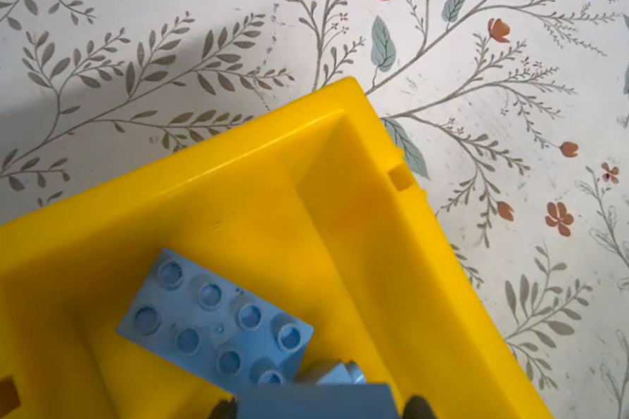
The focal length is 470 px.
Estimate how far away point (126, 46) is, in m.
0.218
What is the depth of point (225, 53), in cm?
22.8
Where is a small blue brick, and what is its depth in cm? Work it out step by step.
Location: (210, 326)
Opposite edges: (140, 289), (296, 373)
Apparent size = sqrt((296 - 140)**2 + (373 - 289)**2) = 177 px
Actual size ~ 6.0 cm
Distance from the camera = focal length * actual size / apparent size = 470 * 6.0 / 177 = 15.9 cm
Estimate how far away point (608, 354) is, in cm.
22.6
